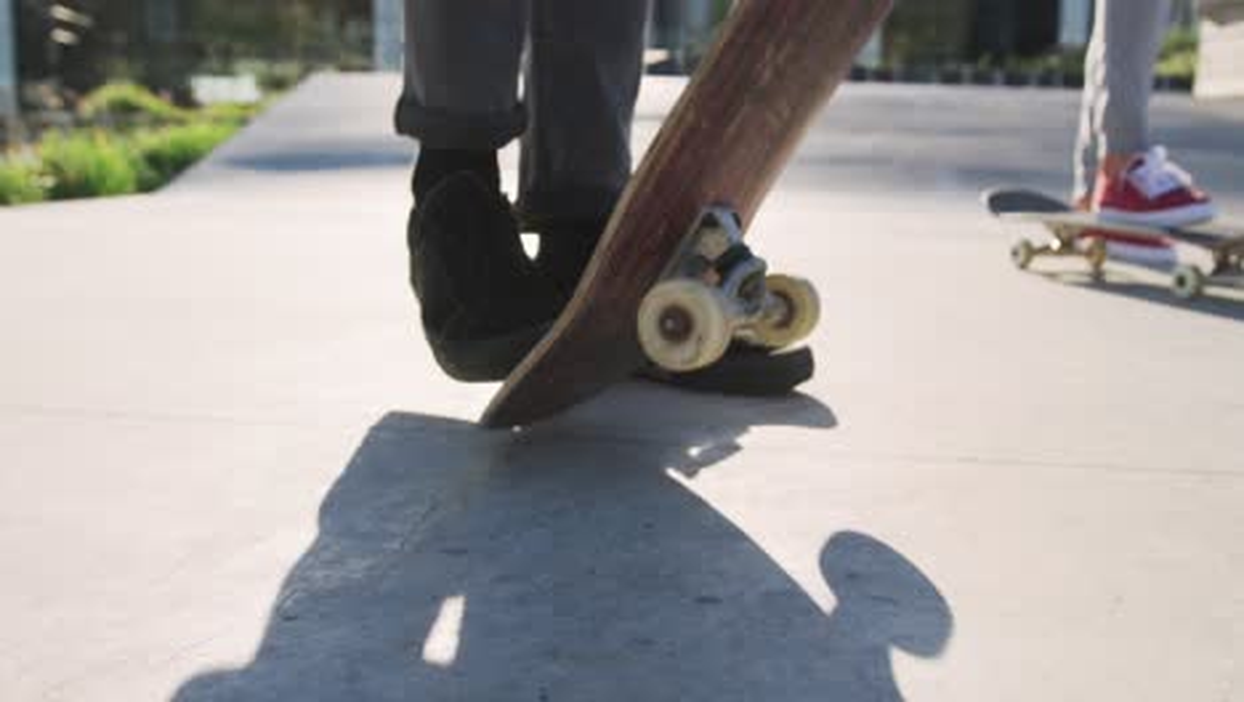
depth of the point at (3, 578) (cm):
119
depth of the black sneaker located at (477, 280) (cm):
148
camera-to-skateboard truck located at (721, 299) distance (cm):
135
